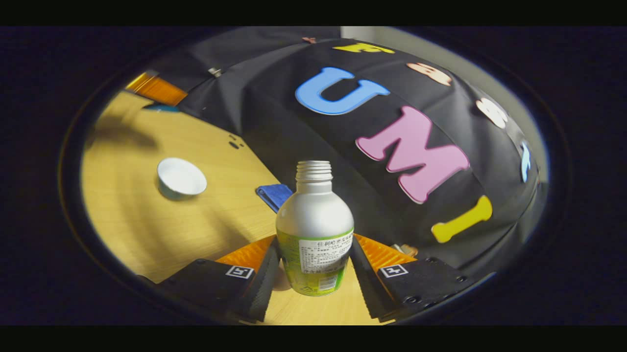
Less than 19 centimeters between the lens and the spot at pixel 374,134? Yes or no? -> No
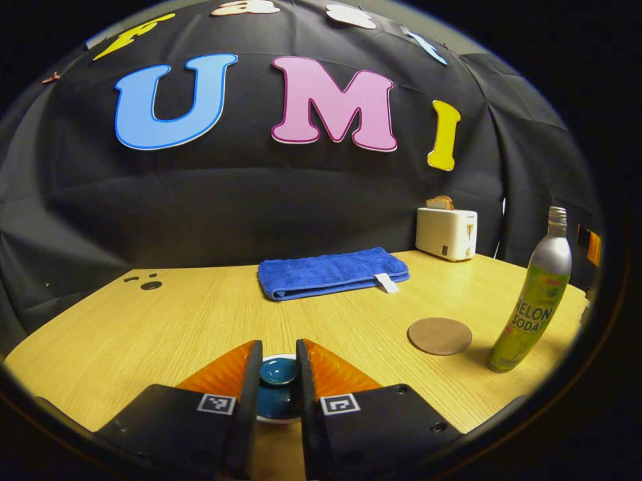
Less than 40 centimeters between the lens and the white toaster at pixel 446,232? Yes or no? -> No
